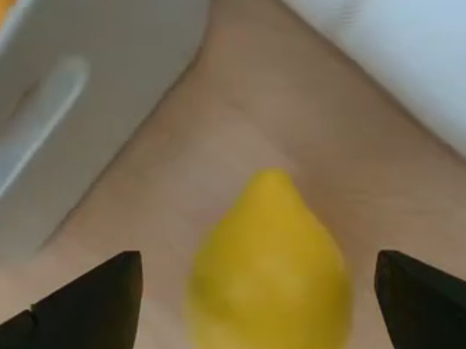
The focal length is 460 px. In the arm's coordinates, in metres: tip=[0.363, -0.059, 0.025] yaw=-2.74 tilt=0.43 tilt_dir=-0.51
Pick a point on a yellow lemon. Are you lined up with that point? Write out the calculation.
Yellow lemon: at (271, 289)
Where the gripper would land: (264, 275)
Error right in the picture ≈ 0.002 m
Error up in the picture ≈ -0.002 m
Picture right, in the arm's axes = (cos(yaw), sin(yaw)) = (cos(-2.74), sin(-2.74)) = (-0.920, -0.391)
Picture up, in the arm's axes = (-sin(yaw), cos(yaw)) = (0.391, -0.920)
Move = error right · picture right + error up · picture up = 0.002 · (-0.920, -0.391) + (-0.002) · (0.391, -0.920) = (-0.003, 0.001) m
Target = tip + move = (0.363, -0.059) + (-0.003, 0.001) = (0.360, -0.058) m
Length of the move = √((-0.003)² + 0.001²) = 0.003 m
Lined up (within 0.02 m)? 0.003 < 0.02, so yes
